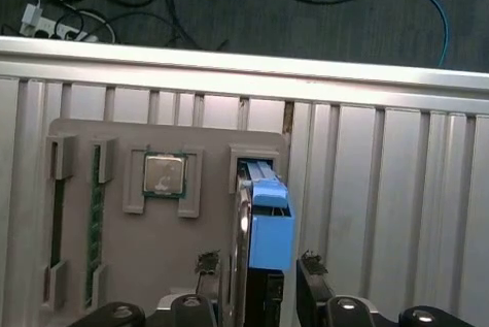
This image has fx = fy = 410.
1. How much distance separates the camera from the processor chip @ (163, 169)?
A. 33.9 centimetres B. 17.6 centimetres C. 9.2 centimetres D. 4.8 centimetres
A. 33.9 centimetres
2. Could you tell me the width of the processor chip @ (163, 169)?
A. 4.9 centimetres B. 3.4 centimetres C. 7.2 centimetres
B. 3.4 centimetres
